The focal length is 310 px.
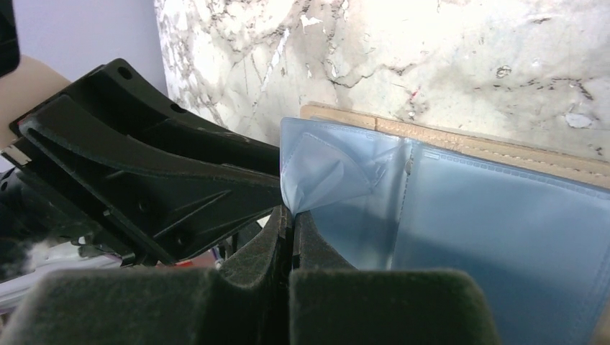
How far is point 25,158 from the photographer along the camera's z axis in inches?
5.42

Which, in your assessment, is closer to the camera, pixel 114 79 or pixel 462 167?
pixel 462 167

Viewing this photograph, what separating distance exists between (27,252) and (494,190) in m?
0.260

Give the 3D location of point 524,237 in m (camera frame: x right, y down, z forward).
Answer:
(0.067, 0.020, 0.095)

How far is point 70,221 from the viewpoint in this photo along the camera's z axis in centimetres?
17.2

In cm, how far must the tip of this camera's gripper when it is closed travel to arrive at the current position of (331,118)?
5.5

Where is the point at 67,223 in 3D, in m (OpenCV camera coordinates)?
(-0.134, 0.027, 0.173)

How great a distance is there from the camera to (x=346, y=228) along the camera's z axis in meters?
0.148

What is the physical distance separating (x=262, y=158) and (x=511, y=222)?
0.411ft

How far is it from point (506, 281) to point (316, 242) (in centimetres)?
6.5

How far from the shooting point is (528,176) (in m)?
0.091

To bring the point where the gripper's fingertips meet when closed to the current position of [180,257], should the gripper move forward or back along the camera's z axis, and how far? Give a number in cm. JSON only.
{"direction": "forward", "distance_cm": 2.5}

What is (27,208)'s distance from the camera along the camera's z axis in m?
0.171

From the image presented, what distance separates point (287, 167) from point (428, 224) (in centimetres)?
6.4

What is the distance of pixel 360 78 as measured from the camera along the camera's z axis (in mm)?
143

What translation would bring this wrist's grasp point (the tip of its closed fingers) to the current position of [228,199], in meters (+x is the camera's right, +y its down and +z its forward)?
(-0.036, -0.006, 0.014)

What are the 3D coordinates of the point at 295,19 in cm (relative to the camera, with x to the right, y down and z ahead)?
(-0.7, -8.8, 17.6)

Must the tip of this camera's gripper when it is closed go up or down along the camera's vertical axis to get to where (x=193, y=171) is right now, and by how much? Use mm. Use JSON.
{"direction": "up", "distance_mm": 20}

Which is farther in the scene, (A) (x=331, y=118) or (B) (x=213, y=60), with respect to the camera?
(B) (x=213, y=60)

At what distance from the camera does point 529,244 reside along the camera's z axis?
9.5 centimetres

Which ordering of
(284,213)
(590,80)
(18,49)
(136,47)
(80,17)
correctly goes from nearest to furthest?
1. (590,80)
2. (284,213)
3. (18,49)
4. (80,17)
5. (136,47)

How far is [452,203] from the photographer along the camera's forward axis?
0.114 metres

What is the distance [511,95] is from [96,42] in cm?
64.6

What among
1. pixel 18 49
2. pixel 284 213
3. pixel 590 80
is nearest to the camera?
pixel 590 80

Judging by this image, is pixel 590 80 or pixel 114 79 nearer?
pixel 590 80

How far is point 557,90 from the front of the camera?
0.264 ft

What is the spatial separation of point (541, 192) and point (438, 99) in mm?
44
